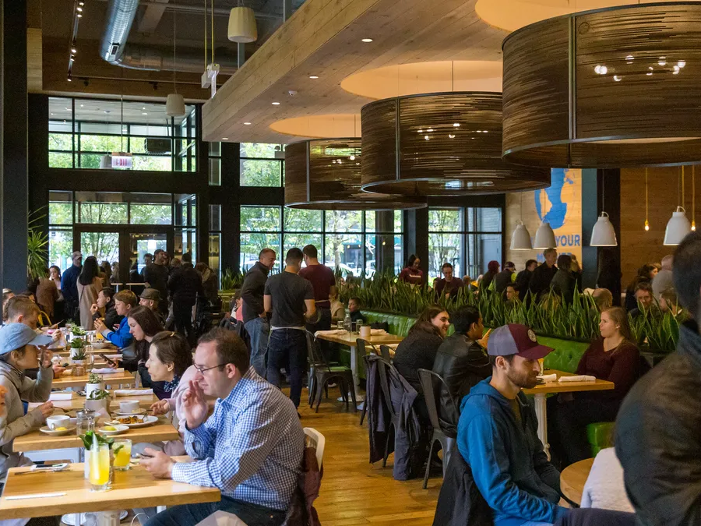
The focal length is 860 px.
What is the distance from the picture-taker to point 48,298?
11.4 meters

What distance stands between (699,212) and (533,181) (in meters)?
10.5

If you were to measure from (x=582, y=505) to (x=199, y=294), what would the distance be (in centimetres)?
1110

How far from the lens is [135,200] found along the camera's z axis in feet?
64.6

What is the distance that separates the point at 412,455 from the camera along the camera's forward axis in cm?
614

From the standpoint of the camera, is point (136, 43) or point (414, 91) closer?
point (414, 91)

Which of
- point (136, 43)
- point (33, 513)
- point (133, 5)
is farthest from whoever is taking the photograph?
point (136, 43)

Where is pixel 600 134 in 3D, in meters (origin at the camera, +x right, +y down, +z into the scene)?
(1.09, -0.56, 3.74)

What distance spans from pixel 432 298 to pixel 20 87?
5093 millimetres

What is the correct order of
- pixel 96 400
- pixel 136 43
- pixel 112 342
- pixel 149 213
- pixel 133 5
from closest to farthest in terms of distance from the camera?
pixel 96 400
pixel 112 342
pixel 133 5
pixel 136 43
pixel 149 213

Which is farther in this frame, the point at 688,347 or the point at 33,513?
the point at 33,513

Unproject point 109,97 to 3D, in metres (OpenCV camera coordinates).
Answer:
(-5.48, -3.76, 19.47)

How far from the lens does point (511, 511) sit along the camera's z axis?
10.4 ft

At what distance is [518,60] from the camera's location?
13.5 feet

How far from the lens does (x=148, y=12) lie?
14552 millimetres

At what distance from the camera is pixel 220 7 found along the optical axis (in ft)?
47.6

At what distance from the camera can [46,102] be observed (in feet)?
62.1

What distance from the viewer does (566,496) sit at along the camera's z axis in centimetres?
302

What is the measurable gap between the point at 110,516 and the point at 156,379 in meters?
1.52

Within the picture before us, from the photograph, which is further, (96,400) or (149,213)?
(149,213)

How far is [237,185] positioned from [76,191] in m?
3.66

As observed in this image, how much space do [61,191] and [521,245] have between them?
10.9 m

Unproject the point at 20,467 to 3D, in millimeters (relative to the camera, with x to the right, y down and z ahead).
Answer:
(-1342, 834, 3485)
